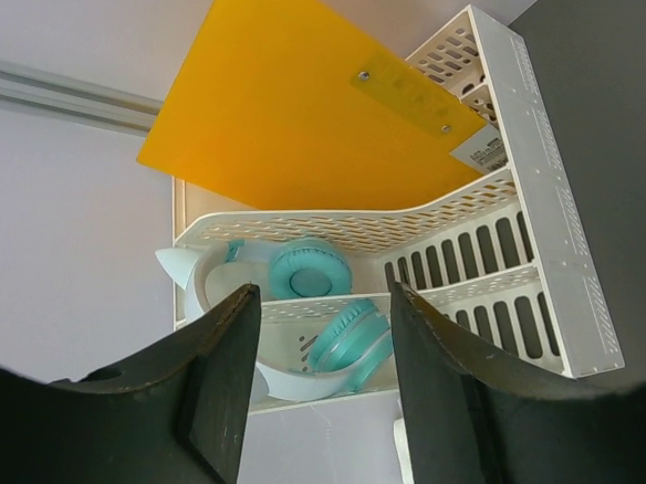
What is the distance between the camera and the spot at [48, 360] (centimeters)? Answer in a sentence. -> The range from the camera to the spot at [48, 360] is 34.5 centimeters.
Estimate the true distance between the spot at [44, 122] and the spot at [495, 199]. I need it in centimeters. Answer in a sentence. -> The distance of the spot at [44, 122] from the spot at [495, 199] is about 43.9 centimeters.
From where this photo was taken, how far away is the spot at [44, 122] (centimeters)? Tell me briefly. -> The depth at the spot at [44, 122] is 41.0 centimeters.
